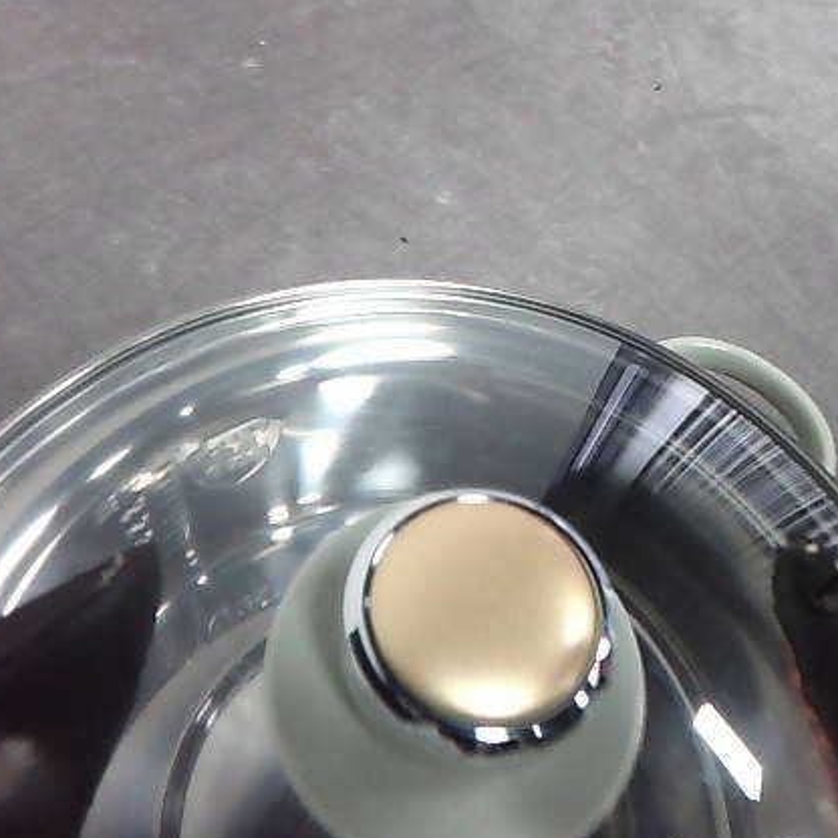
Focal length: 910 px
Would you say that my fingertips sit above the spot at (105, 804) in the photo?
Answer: Yes.
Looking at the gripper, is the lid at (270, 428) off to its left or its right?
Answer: Left, that's it.
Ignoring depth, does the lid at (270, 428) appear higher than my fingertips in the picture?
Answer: Yes.
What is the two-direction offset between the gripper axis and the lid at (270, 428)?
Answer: Shift 54 mm left and 26 mm down.
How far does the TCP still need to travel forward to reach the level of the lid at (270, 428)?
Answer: About 112 mm.
